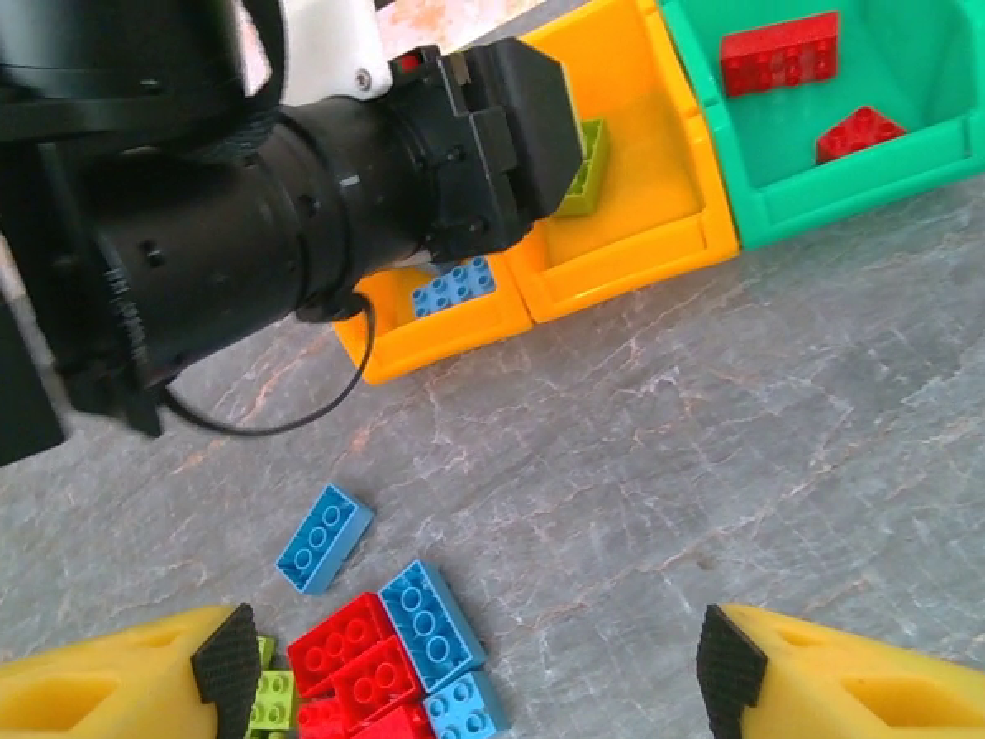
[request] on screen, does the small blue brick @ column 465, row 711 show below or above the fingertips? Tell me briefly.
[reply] In the photo, the small blue brick @ column 465, row 711 is below the fingertips.
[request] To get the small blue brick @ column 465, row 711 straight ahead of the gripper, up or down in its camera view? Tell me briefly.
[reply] I'd say down.
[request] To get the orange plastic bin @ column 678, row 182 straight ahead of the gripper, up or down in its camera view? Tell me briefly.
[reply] I'd say up.
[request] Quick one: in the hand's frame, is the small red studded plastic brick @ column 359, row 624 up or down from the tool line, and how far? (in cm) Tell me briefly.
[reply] Shift 21 cm down.
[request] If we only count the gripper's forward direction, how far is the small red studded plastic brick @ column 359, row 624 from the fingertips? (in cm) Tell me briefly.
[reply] Roughly 21 cm.
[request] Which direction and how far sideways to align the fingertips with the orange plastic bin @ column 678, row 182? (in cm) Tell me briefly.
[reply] From here, 13 cm to the right.
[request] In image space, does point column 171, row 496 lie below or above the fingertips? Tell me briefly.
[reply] Point column 171, row 496 appears above the fingertips in the image.
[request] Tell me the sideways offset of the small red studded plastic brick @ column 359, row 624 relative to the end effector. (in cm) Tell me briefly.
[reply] Approximately 7 cm to the left.
